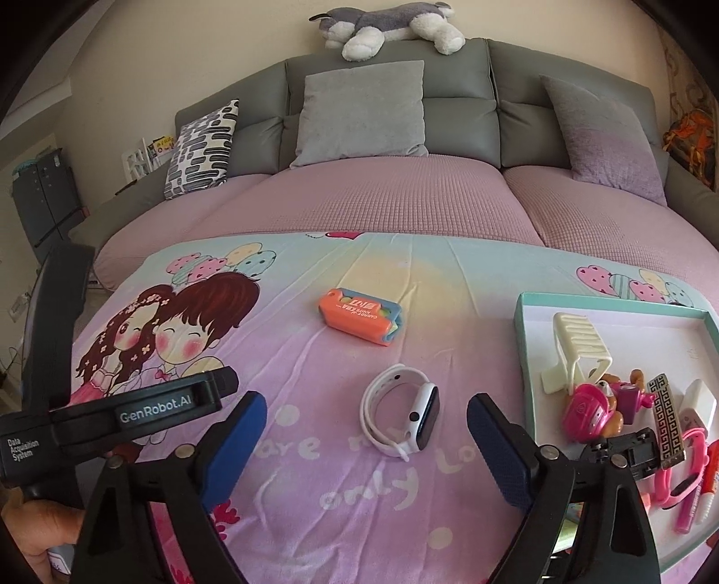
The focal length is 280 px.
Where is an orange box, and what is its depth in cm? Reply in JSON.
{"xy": [359, 321], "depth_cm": 21.8}
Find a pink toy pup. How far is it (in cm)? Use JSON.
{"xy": [592, 409], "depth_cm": 11.2}
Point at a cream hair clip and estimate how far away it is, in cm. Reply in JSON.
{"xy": [574, 351], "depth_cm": 12.6}
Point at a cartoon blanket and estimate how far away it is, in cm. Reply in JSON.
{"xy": [314, 471], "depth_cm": 15.4}
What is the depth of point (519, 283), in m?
0.24
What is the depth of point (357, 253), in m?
0.32
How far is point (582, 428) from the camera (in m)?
0.11
